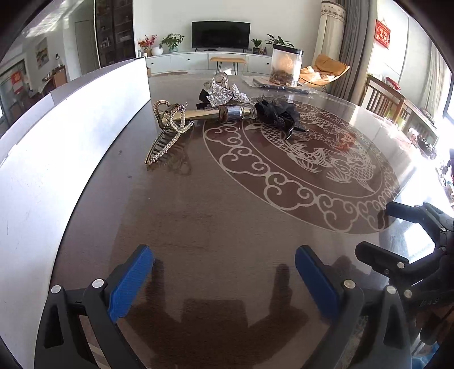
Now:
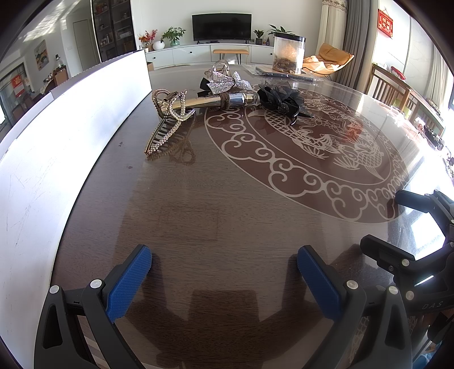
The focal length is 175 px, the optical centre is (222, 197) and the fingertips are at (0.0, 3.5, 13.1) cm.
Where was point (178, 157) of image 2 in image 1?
[176, 168]
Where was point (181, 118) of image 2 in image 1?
[180, 130]
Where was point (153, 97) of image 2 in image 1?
[155, 108]
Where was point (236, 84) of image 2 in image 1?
[234, 97]
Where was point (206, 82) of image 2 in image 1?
[205, 94]
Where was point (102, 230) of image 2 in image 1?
[100, 237]
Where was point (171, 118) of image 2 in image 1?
[170, 129]
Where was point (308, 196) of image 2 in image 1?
[301, 209]
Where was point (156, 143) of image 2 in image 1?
[156, 154]
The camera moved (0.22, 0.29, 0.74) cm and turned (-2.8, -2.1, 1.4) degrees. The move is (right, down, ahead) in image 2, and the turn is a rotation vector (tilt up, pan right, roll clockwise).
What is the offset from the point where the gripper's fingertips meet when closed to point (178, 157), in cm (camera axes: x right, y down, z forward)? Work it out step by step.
Same point in image 1: (176, 168)
Lens distortion: small
Corrected for the turn = (176, 168) rotated by (2.8, 2.1, -1.4) degrees = (182, 160)
Parallax in x = 182 - 178 = 4 px, too small to triangulate
Estimated depth ≈ 17.5 cm
Right of the camera ≈ -4.5 cm
Down from the camera ≈ -4.2 cm
From the fingertips = (right, down, depth) - fingertips = (-4.5, -4.2, 17.5) - (0.0, 3.5, 13.1) = (-4.5, -7.7, 4.4) cm
Between the fingers? no
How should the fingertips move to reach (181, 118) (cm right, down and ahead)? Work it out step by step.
Same point in image 1: (180, 130)
Lens distortion: small
Corrected for the turn = (180, 130) rotated by (2.8, 2.1, -1.4) degrees = (184, 122)
Parallax in y = 122 - 118 = 4 px, too small to triangulate
Estimated depth ≈ 18.7 cm
Right of the camera ≈ -4.9 cm
Down from the camera ≈ -9.3 cm
From the fingertips = (right, down, depth) - fingertips = (-4.9, -9.3, 18.7) - (0.0, 3.5, 13.1) = (-4.9, -12.8, 5.6) cm
Between the fingers? no
